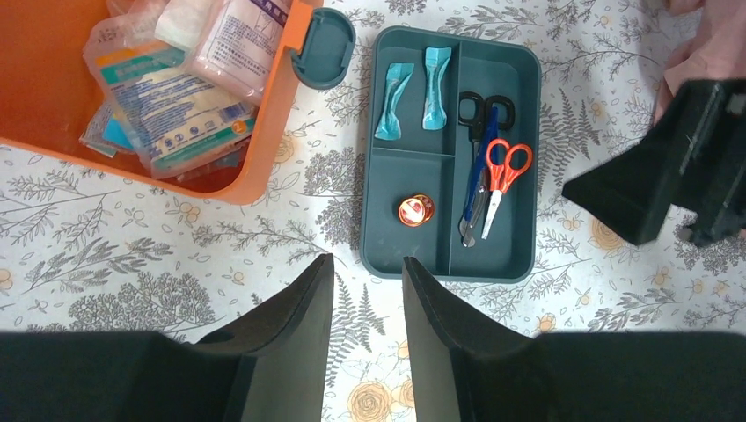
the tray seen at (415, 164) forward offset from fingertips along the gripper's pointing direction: 0.177 m
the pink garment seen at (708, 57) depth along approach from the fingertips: 0.246 m
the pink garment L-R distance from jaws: 0.303 m right
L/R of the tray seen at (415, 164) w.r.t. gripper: right
